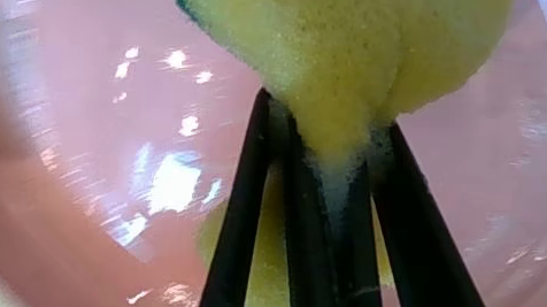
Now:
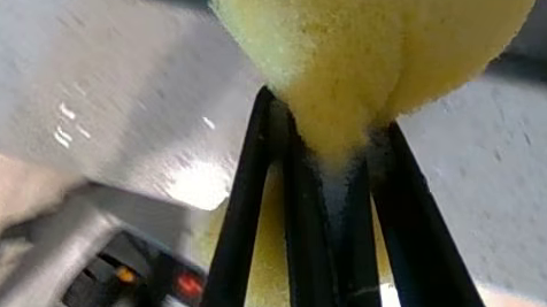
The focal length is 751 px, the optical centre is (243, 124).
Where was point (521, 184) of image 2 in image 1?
out of view
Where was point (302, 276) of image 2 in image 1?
on the gripper
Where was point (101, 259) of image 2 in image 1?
out of view
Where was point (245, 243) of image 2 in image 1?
on the gripper
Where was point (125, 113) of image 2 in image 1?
out of view
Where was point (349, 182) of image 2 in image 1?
on the gripper
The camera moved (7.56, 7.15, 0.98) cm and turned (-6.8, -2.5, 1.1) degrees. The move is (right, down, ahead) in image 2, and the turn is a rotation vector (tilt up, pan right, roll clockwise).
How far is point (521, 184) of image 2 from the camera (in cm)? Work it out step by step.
In image 1: out of view, so can't triangulate
Depth by eye ~ 36.2 cm
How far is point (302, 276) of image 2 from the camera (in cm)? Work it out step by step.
In image 1: it moves with the camera, so can't triangulate
Depth by eye ~ 9.0 cm
